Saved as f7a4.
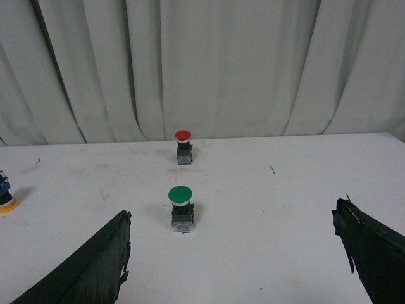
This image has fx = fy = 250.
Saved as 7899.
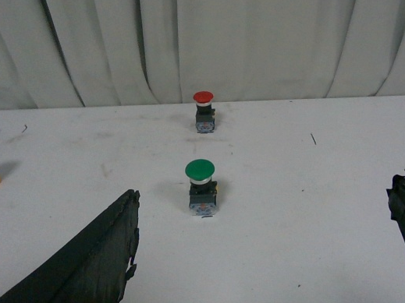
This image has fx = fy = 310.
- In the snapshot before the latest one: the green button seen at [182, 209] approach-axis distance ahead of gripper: 8.9 inches.
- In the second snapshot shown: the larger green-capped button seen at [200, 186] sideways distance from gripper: 1.7 inches to the left.
